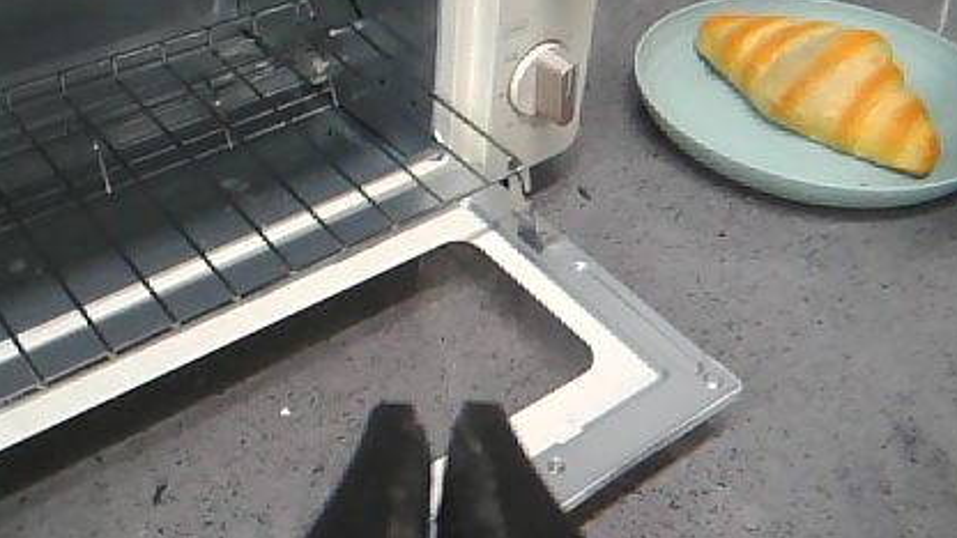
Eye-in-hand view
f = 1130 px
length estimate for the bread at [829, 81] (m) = 0.13
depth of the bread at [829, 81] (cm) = 59
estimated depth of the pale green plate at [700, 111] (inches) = 25
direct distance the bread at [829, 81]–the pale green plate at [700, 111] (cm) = 7
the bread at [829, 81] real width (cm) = 6
